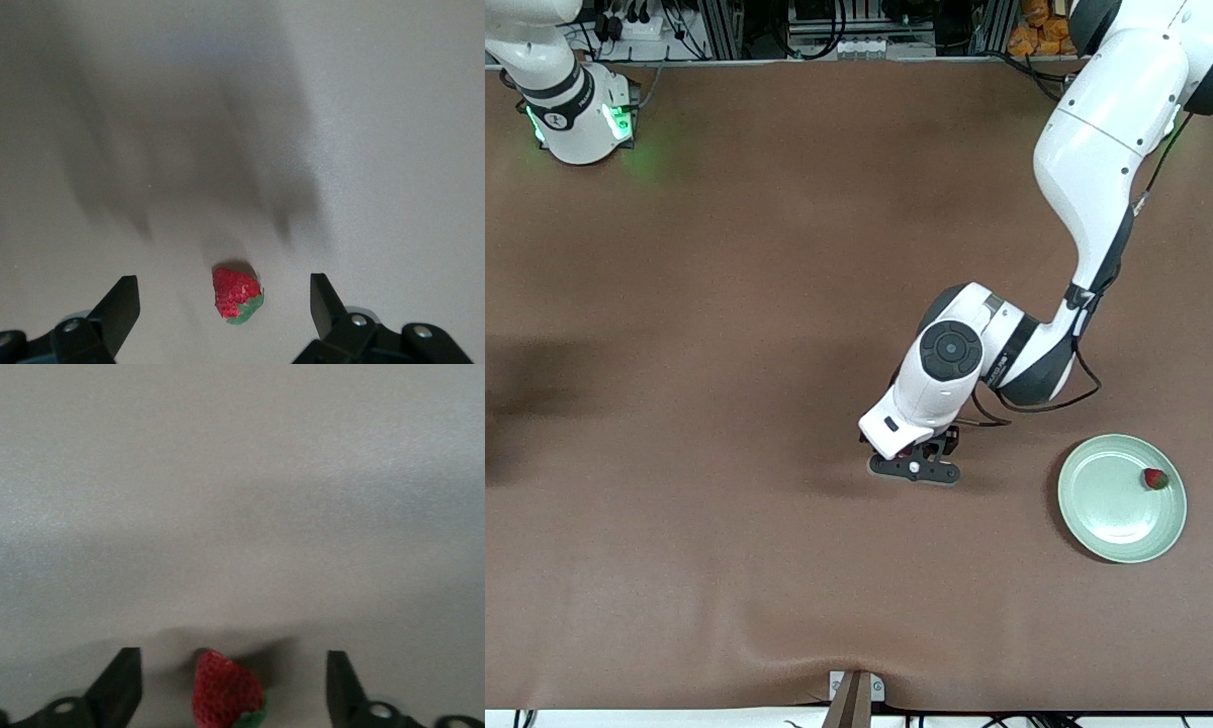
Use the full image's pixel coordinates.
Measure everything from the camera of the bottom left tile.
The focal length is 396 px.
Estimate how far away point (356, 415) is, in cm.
17.7
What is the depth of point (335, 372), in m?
0.175
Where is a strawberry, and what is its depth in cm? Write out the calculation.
Location: (227, 699)
Opposite edges: (194, 685), (259, 724)
Span in the image = √((259 − 194)² + (724 − 685)²) = 76 px
True span ≈ 2.9 cm
Depth = focal length × true span / span in the image = 396 × 2.9 / 76 = 15.1 cm
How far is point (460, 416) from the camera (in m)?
0.181
